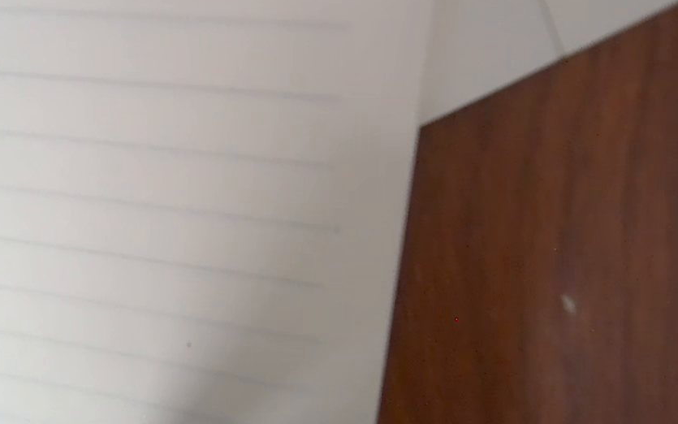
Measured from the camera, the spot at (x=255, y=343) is 8.3 centimeters away.
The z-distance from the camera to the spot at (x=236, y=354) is 8.3 centimeters.
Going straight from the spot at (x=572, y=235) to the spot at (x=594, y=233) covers 0.3 centimeters.
